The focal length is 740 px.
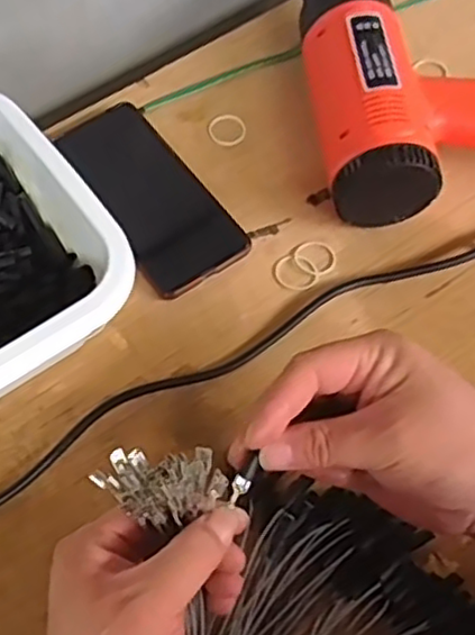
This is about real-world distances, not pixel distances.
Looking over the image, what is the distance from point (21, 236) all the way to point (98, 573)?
244mm

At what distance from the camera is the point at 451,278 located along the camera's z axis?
536mm

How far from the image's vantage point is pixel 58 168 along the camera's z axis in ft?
1.511

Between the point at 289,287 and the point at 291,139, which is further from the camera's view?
the point at 291,139

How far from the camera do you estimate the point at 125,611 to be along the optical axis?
306 millimetres

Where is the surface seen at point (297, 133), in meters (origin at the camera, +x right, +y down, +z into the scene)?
(0.043, -0.142, 0.603)

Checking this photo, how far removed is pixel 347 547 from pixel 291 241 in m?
0.224

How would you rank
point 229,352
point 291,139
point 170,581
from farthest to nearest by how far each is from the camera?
point 291,139, point 229,352, point 170,581

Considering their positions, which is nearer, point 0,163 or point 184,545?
point 184,545

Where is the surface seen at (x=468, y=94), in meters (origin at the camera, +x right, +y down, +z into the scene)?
(0.160, -0.155, 0.560)

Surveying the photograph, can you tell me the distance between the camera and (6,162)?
503 millimetres

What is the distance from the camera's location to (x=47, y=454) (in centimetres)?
44.5

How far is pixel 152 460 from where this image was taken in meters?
0.456

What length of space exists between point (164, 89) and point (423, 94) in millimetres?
203

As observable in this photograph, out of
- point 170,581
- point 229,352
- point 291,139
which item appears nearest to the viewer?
point 170,581

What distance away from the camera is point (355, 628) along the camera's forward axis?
40.3cm

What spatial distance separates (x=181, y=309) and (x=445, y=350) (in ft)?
0.585

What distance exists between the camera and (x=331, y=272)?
0.528 meters

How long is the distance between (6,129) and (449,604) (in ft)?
1.307

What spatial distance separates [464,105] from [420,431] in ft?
0.977

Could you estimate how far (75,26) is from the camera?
24.21 inches

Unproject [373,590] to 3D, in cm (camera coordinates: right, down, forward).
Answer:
(7.4, 15.2, 40.6)
